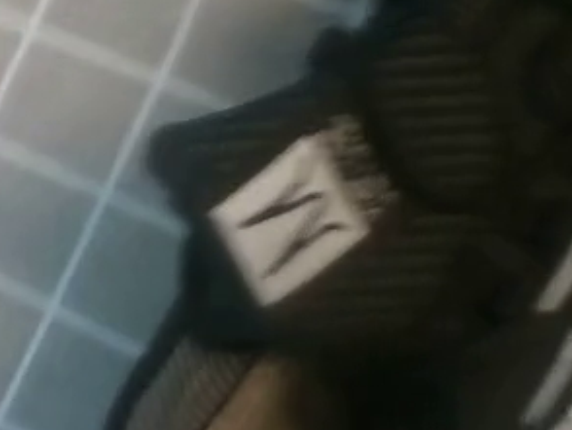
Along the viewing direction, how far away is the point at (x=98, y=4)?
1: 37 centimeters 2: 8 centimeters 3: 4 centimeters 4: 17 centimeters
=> 1
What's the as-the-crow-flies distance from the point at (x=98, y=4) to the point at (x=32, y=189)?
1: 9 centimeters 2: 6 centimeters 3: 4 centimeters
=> 2
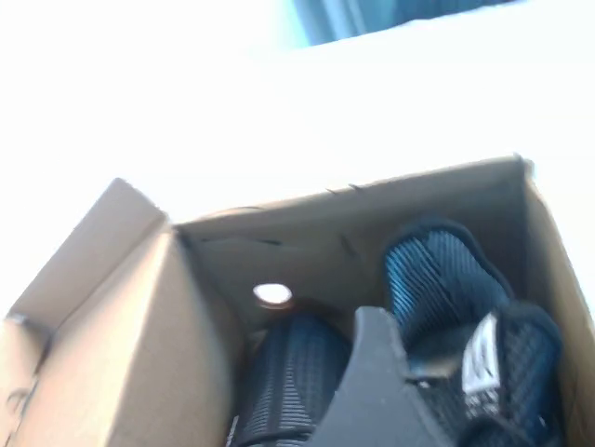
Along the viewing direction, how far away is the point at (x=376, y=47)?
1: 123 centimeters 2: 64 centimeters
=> 2
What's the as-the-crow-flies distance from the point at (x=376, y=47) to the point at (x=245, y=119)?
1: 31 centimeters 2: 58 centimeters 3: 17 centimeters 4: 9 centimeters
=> 3
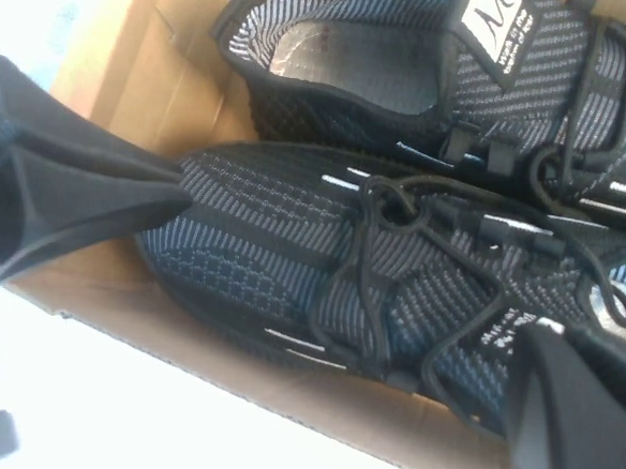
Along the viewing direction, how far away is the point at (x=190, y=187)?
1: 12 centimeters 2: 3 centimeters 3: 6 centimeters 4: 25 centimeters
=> 4
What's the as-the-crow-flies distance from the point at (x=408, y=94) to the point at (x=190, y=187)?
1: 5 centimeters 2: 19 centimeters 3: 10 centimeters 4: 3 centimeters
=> 3
